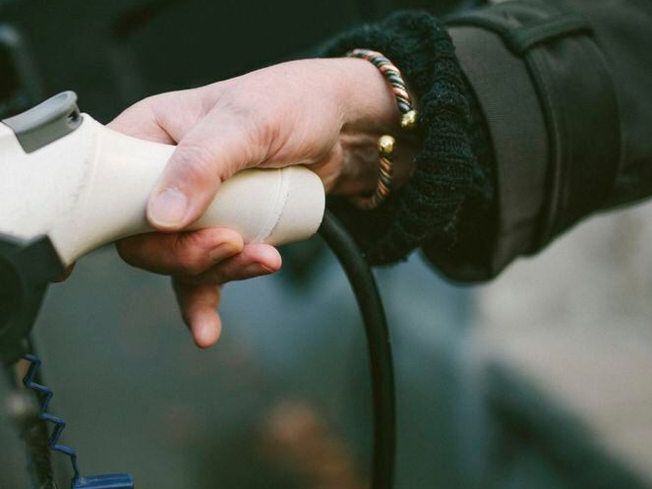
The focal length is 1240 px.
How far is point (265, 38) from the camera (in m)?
0.641
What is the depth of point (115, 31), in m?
0.619
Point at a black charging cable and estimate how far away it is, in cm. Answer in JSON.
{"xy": [379, 441], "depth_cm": 55.7}
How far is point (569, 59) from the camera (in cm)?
56.8
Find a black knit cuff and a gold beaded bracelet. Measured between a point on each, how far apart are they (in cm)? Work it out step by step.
Black knit cuff: pixel (442, 143), depth ~ 54.4 cm
Gold beaded bracelet: pixel (405, 119), depth ~ 56.0 cm
Gap across the image ~ 1.8 cm
Depth gap = 56.0 - 54.4 = 1.6 cm
Straight-line distance = sqrt(gap across the image**2 + depth gap**2) = sqrt(1.8**2 + 1.6**2) = 2.4 cm
